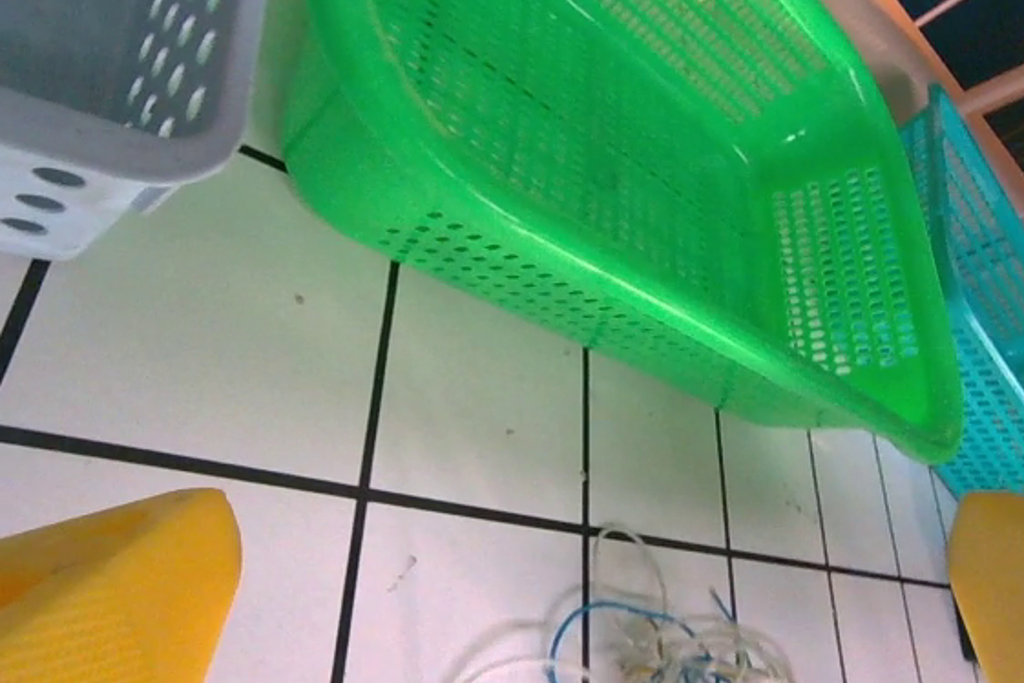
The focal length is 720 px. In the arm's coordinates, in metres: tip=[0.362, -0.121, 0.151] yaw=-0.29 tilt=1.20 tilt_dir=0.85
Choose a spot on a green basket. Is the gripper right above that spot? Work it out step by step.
Green basket: pixel (577, 99)
Going straight down, the gripper lands at: (167, 603)
Error right in the image ≈ 0.127 m
Error up in the image ≈ 0.249 m
Image right, in the arm's axes = (cos(yaw), sin(yaw)) = (cos(-0.29), sin(-0.29)) = (0.958, -0.286)
Image up, in the arm's axes = (-sin(yaw), cos(yaw)) = (0.286, 0.958)
Move = error right × image right + error up × image up = 0.127 × (0.958, -0.286) + 0.249 × (0.286, 0.958) = (0.193, 0.202) m
New position = tip + move = (0.362, -0.121) + (0.193, 0.202) = (0.555, 0.081) m
Distance to move = √(0.193² + 0.202²) = 0.279 m
Lined up (within 0.02 m)? 0.279 ≥ 0.02, so no
